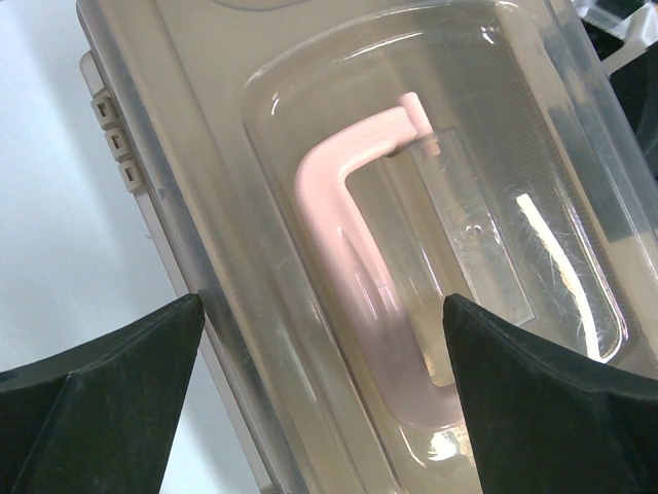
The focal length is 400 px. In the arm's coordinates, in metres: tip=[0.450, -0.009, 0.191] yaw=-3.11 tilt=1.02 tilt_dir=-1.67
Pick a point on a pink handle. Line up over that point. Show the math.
Pink handle: pixel (418, 403)
Going straight down, the gripper lands at: (321, 303)
Offset right in the image ≈ 0.030 m
Offset up in the image ≈ -0.034 m
Image right, in the arm's axes = (cos(yaw), sin(yaw)) = (cos(-3.11), sin(-3.11)) = (-1.000, -0.032)
Image up, in the arm's axes = (-sin(yaw), cos(yaw)) = (0.032, -1.000)
Move = offset right × image right + offset up × image up = 0.030 × (-1.000, -0.032) + (-0.034) × (0.032, -1.000) = (-0.031, 0.033) m
Target = tip + move = (0.450, -0.009) + (-0.031, 0.033) = (0.419, 0.024) m
Distance to move = √((-0.031)² + 0.033²) = 0.045 m
Lined up already (within 0.02 m)? 0.045 ≥ 0.02, so no
